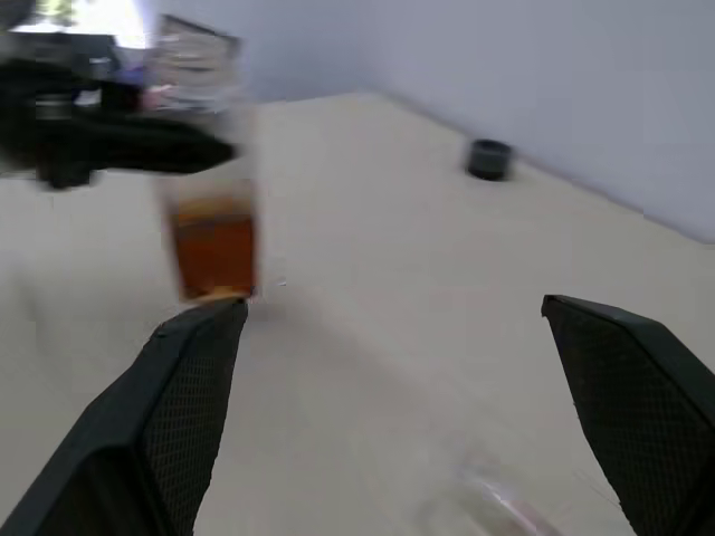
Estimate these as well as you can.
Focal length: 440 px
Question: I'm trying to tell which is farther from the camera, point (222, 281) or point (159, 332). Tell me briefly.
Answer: Point (222, 281) is the farther one.

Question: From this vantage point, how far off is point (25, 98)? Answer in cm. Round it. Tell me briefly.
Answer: Roughly 19 cm.

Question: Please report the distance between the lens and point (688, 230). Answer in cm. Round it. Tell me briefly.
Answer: About 50 cm from the camera.

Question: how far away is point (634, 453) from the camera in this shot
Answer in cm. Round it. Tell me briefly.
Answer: The depth is 7 cm.

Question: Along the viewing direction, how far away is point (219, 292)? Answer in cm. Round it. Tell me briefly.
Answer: I'd estimate 30 cm.

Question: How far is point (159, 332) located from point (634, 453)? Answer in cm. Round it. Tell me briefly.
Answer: Roughly 8 cm.

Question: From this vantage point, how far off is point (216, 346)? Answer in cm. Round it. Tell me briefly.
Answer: Looks like 8 cm.

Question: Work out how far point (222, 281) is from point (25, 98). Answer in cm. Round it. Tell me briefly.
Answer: Roughly 14 cm in a straight line.

